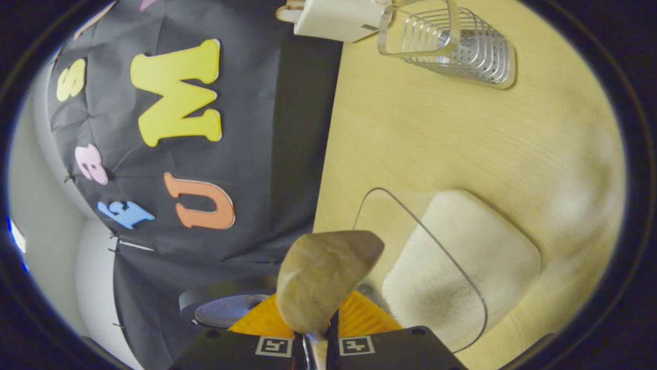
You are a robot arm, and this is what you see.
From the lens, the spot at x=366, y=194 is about 48 cm away.
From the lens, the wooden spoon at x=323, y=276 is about 8 cm away.
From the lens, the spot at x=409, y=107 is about 33 cm away.
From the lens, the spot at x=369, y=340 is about 6 cm away.
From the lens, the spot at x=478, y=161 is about 21 cm away.
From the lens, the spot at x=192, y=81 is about 42 cm away.
